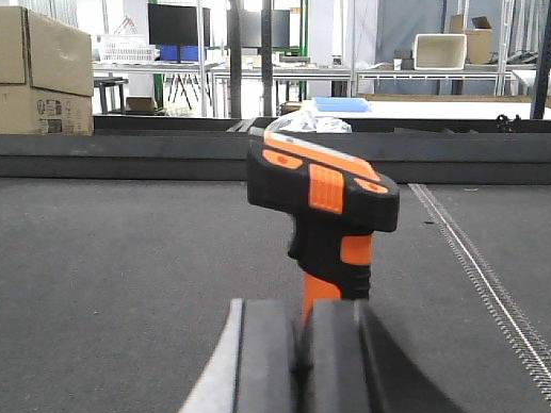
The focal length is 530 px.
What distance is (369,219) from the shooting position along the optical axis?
0.305m

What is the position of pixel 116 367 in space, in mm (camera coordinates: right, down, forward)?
(-120, 123, 411)

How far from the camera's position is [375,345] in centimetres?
10.1

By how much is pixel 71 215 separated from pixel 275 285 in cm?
37.2

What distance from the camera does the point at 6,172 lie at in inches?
38.31

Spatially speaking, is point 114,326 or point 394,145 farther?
point 394,145

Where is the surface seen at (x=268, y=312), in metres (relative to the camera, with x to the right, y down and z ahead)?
(-0.002, 0.023, 0.112)

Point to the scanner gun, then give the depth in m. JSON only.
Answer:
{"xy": [323, 214], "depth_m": 0.305}

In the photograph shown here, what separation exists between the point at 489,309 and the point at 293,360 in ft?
1.455

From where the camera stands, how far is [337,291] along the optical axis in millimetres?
339

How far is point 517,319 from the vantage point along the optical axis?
0.473 metres

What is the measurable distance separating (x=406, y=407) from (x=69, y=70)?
1.166 metres

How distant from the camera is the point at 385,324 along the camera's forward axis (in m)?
0.469

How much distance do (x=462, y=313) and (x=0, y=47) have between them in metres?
0.872

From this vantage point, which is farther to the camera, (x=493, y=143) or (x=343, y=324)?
(x=493, y=143)

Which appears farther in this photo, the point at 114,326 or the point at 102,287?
the point at 102,287

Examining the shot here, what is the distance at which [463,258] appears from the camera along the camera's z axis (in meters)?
0.604

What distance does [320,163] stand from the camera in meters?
0.309
